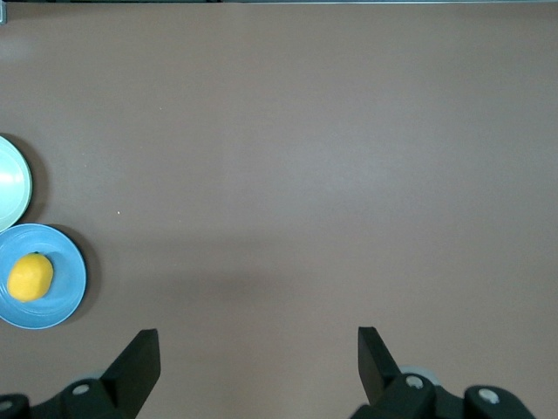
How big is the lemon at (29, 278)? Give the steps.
Actual size ≈ 8.7 cm
Endpoints: (19, 300), (42, 255)
Apparent size = sqrt((42 - 19)^2 + (300 - 255)^2) = 51 px
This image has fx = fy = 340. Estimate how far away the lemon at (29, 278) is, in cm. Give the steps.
Depth = focal length * actual size / apparent size = 340 * 8.7 / 51 = 58.0 cm
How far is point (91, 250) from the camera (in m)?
0.639
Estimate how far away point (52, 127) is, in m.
0.630
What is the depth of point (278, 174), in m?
0.620
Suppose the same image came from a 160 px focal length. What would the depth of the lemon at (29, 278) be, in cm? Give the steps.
Depth = focal length * actual size / apparent size = 160 * 8.7 / 51 = 27.3 cm
